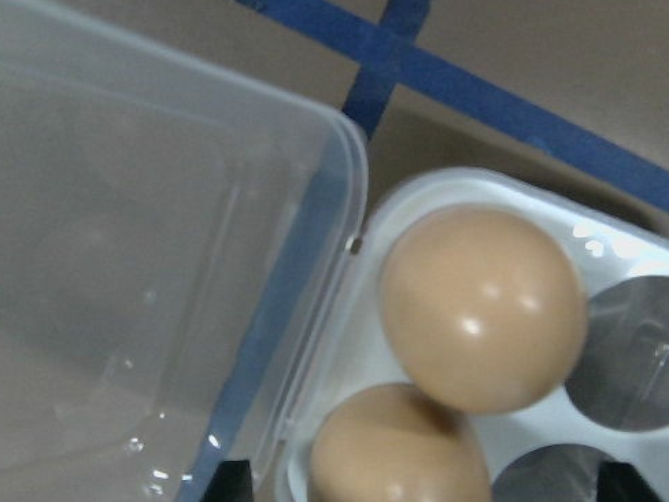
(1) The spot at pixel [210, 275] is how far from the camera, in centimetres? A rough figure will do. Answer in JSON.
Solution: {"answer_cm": 17}
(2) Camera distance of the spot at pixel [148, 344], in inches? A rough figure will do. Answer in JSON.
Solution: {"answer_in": 7}
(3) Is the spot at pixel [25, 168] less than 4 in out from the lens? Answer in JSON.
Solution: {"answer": false}
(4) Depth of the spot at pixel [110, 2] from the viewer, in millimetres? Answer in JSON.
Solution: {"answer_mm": 159}
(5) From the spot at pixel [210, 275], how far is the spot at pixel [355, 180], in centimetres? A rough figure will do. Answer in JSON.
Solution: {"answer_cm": 5}
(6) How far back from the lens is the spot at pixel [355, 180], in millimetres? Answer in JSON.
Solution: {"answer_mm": 165}
